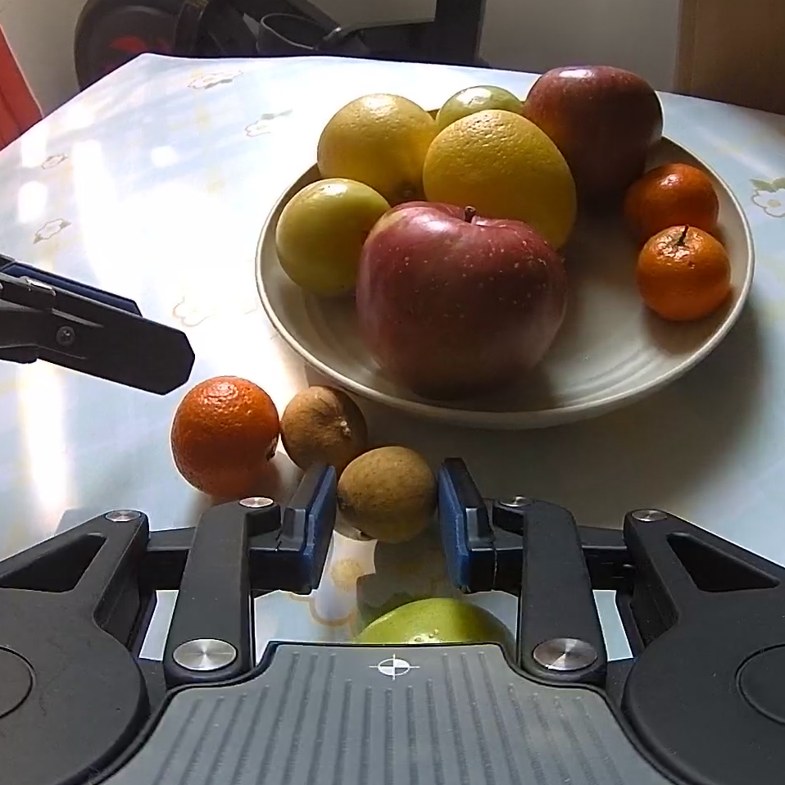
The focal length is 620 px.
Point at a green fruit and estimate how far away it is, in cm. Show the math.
Location: (325, 223)
Edges: (300, 287), (347, 180)
Apparent size = √((347 - 300)² + (287 - 180)²) = 117 px
Actual size ≈ 4.5 cm
Distance from the camera = focal length · actual size / apparent size = 620 · 4.5 / 117 = 23.8 cm
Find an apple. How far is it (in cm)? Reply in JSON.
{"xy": [457, 293], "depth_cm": 17.1}
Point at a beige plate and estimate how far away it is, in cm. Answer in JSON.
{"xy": [612, 352], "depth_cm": 21.1}
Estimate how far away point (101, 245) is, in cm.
32.0
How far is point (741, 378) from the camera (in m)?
0.199
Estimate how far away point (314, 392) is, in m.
0.188
